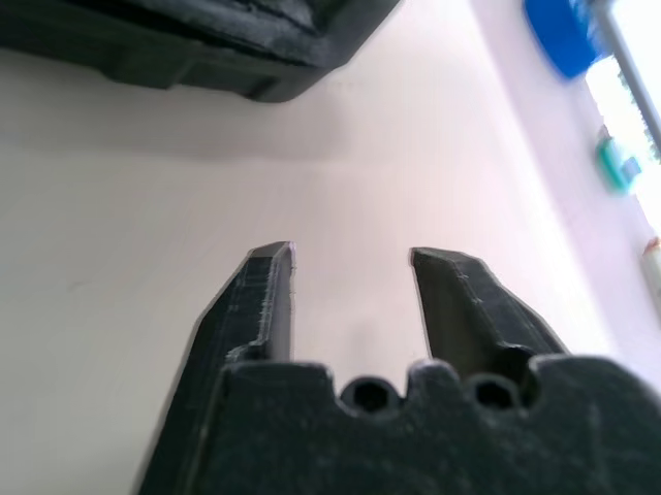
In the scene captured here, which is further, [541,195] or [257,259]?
[541,195]

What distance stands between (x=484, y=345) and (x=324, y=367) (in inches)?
1.06

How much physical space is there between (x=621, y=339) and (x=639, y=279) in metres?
0.122

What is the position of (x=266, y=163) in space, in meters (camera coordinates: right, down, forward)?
(-0.021, -0.027, 0.139)

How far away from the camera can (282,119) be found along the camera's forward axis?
0.496 ft

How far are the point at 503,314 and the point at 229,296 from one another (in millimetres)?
48

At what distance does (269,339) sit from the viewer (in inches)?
2.54

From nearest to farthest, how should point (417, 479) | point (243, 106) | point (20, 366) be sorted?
point (417, 479) < point (20, 366) < point (243, 106)

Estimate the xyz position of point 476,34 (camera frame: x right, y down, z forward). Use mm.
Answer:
(115, -162, 314)

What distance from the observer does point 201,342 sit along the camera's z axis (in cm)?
6.5

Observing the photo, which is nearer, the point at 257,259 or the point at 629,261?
the point at 257,259

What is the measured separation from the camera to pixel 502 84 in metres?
0.317

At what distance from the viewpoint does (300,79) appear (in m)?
0.144

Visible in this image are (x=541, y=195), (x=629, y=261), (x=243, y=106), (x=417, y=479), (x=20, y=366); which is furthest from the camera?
(x=629, y=261)

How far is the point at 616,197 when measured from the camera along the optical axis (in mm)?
433

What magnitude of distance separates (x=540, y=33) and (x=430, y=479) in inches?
20.70

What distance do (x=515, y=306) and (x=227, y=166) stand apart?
0.304ft

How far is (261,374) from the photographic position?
2.38 inches

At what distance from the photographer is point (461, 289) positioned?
7.7 cm

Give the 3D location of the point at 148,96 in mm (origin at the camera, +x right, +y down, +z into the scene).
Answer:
(-51, -42, 116)

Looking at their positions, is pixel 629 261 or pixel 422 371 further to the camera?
pixel 629 261

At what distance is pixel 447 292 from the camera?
0.271 feet

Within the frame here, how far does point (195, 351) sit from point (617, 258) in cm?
41.4
